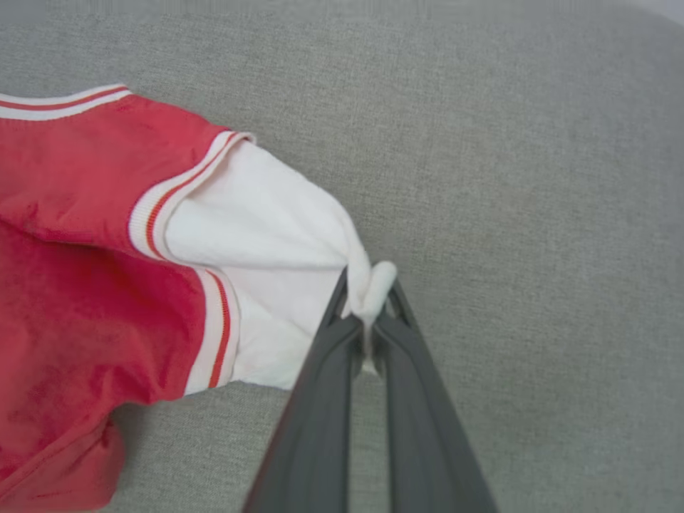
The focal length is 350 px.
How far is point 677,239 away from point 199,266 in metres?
0.284

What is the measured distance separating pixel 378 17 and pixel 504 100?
10.1 cm

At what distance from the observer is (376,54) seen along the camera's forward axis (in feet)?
0.725

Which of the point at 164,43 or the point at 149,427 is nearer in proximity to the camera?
the point at 149,427

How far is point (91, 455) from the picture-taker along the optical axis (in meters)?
0.146

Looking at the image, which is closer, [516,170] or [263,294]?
[263,294]

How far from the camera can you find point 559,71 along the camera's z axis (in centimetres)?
22.8

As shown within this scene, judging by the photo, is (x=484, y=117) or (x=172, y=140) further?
(x=484, y=117)

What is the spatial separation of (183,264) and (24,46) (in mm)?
186

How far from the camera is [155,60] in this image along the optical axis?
0.213 m

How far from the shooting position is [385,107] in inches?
8.30

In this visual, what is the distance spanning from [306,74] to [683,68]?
0.295m

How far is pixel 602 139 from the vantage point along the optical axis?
0.710 feet

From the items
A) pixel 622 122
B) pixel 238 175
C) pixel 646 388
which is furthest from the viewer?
pixel 622 122

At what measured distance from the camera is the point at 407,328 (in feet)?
0.256

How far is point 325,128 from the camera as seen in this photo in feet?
0.673

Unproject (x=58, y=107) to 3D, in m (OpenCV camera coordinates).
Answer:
(-0.157, -0.082, 0.195)

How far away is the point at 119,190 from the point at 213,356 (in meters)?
0.085

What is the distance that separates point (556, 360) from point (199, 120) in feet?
0.744

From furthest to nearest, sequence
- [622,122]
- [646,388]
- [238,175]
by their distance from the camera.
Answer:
[622,122]
[646,388]
[238,175]

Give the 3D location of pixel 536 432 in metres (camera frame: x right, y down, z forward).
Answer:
(0.103, 0.093, 0.176)

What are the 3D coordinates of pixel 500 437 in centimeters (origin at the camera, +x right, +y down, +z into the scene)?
(8.3, 9.4, 17.5)

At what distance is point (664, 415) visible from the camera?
18.2 centimetres
